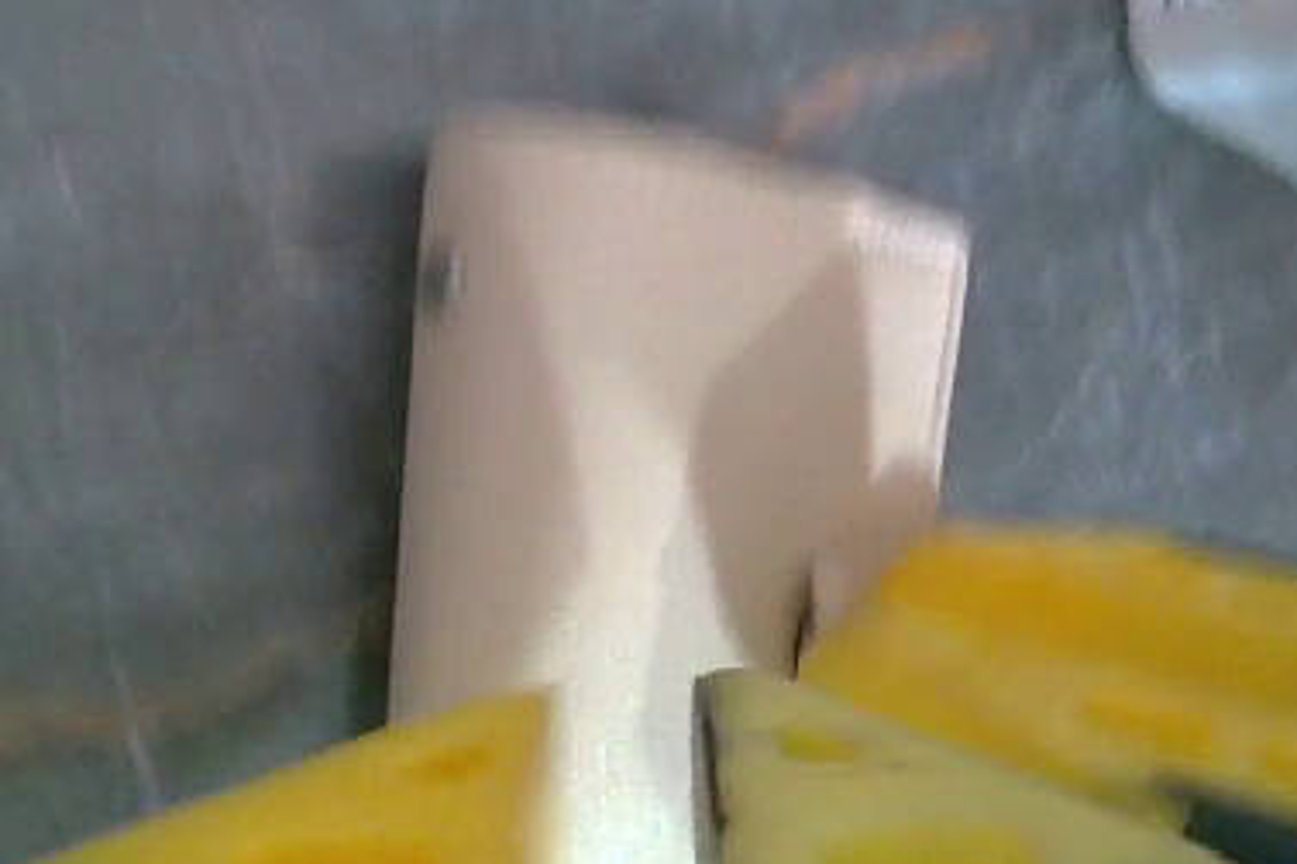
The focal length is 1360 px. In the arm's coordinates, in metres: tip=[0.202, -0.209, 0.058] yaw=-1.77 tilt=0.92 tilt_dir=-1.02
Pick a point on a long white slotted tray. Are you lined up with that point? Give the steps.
Long white slotted tray: pixel (1247, 46)
Going straight down, the gripper lands at: (279, 658)
Error right in the image ≈ 0.159 m
Error up in the image ≈ 0.081 m
Image right, in the arm's axes = (cos(yaw), sin(yaw)) = (cos(-1.77), sin(-1.77)) = (-0.198, -0.980)
Image up, in the arm's axes = (-sin(yaw), cos(yaw)) = (0.980, -0.198)
Move = error right × image right + error up × image up = 0.159 × (-0.198, -0.980) + 0.081 × (0.980, -0.198) = (0.048, -0.172) m
Goal = tip + move = (0.202, -0.209) + (0.048, -0.172) = (0.250, -0.381) m
Distance to move = √(0.048² + (-0.172)²) = 0.179 m
Lined up (within 0.02 m)? 0.179 ≥ 0.02, so no
